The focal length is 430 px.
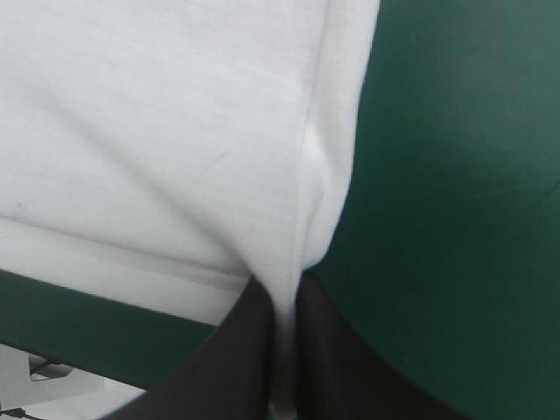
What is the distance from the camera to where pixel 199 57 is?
0.112 m

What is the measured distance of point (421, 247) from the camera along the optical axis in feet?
0.404

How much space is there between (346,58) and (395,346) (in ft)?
0.297

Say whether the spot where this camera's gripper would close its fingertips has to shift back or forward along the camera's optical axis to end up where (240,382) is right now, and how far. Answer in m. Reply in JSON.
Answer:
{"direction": "back", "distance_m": 0.053}

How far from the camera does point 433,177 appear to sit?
4.53 inches

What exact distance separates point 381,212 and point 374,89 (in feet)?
0.112

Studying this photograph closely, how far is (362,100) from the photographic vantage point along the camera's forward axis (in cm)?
11.2

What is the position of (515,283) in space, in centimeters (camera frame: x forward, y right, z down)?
(12.1, 6.5, 2.6)

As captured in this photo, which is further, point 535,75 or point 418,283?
point 418,283

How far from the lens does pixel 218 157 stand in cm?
11.6

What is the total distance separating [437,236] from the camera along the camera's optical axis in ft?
0.396

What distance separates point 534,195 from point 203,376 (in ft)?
0.301

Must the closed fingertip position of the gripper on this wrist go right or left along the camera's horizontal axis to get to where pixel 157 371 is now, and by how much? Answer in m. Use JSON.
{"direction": "left", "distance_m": 0.046}

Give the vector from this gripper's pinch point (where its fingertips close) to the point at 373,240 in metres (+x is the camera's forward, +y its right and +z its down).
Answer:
(0.003, 0.026, -0.017)

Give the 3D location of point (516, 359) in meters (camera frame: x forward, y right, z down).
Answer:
(0.130, 0.071, 0.050)

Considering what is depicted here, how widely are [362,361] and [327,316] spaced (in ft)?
0.057

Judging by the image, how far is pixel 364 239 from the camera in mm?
126

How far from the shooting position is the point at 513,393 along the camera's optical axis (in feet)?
0.441

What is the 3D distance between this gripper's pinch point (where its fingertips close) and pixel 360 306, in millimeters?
28

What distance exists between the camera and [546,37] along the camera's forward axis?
0.098 m

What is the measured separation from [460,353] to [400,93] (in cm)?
8.2

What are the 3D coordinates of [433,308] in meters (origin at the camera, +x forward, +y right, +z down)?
(0.129, 0.046, 0.035)

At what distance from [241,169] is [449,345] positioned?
0.274ft
